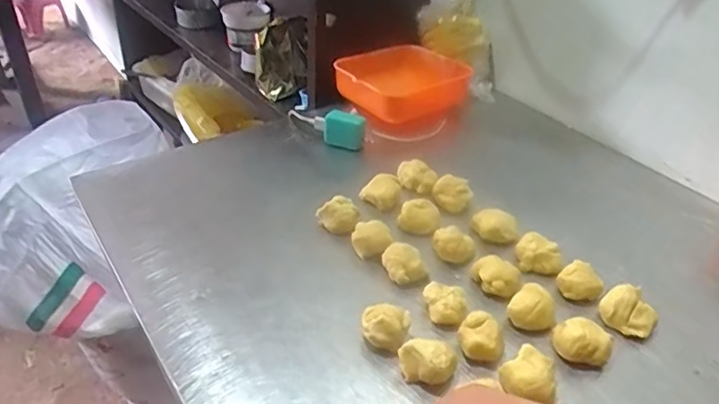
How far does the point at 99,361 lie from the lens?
0.875m

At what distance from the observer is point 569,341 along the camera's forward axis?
1.508 feet

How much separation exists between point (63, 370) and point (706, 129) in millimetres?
1355

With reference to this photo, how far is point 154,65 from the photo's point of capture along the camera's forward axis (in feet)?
4.724

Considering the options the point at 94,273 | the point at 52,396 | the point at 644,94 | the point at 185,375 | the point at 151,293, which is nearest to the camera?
the point at 185,375

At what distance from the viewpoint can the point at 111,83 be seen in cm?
250.0

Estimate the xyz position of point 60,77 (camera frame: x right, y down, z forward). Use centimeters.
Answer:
(-127.0, -53.0, 249.6)

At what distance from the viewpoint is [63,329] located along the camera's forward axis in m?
0.775

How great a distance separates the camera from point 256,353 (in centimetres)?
46.1

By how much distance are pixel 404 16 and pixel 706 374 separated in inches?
23.25

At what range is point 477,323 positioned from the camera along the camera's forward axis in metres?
0.462

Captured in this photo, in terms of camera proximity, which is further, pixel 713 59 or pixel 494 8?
pixel 494 8

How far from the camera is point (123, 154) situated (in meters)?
0.785

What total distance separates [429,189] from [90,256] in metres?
0.445

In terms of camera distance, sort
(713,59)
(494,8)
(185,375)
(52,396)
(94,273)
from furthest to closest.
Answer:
1. (52,396)
2. (494,8)
3. (94,273)
4. (713,59)
5. (185,375)

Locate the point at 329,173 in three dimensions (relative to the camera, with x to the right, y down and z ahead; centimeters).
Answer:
(-3.5, -3.3, 69.2)

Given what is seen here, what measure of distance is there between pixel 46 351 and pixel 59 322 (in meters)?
0.694

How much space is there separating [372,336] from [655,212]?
1.241 ft

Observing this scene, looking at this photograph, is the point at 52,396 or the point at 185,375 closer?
the point at 185,375

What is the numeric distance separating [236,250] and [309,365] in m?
0.159

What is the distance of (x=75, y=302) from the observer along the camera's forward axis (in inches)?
30.11

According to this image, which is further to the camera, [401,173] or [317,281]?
[401,173]

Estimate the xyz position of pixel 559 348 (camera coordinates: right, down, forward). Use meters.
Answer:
(0.157, 0.115, 0.463)
